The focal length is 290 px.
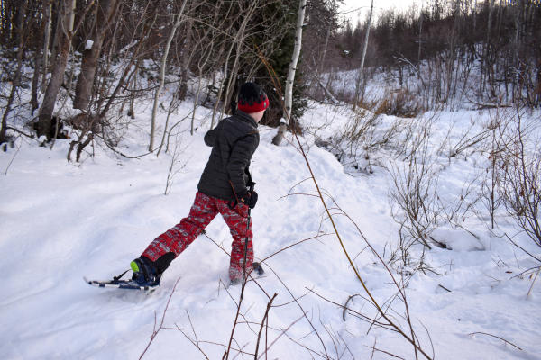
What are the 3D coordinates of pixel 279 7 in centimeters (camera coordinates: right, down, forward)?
(19, -387, 641)

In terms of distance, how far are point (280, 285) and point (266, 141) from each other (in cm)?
441

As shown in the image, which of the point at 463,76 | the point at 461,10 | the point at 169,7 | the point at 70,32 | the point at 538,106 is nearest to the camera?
the point at 70,32

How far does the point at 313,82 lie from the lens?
12344 millimetres

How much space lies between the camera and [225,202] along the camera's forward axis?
2027 millimetres

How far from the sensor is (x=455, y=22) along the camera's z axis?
63.5ft

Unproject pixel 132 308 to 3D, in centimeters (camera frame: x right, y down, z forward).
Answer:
(-81, 75, 168)

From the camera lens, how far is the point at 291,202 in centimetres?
387

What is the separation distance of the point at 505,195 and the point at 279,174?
2944 millimetres

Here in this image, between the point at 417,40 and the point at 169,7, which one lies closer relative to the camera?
the point at 169,7

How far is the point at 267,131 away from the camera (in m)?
6.94

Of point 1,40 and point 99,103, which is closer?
point 99,103

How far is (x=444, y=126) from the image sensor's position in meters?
8.77

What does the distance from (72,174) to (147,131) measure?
2214 mm

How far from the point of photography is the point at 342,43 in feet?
94.0

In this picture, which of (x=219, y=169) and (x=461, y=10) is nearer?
(x=219, y=169)

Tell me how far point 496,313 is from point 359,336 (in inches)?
31.5

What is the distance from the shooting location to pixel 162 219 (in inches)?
108

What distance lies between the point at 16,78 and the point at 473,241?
5140mm

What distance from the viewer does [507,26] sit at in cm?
1784

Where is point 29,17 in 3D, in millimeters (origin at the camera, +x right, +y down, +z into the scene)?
(-3235, -2183, 3840)

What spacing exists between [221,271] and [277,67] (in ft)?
21.7

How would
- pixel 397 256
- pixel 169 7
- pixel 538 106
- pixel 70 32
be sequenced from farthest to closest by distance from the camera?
pixel 538 106 > pixel 169 7 > pixel 70 32 > pixel 397 256
